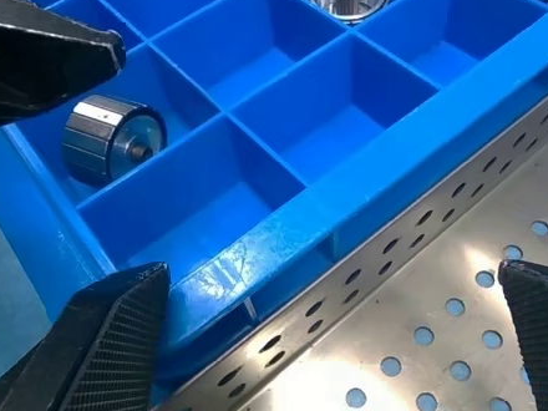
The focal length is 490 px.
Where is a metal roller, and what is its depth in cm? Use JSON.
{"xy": [112, 135], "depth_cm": 16.7}
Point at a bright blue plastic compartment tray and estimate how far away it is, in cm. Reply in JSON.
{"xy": [311, 125], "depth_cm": 19.9}
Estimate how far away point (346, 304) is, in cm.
16.3
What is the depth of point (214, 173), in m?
0.18
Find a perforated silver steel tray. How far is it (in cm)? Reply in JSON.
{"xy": [377, 402], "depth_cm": 15.4}
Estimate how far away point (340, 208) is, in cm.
11.6
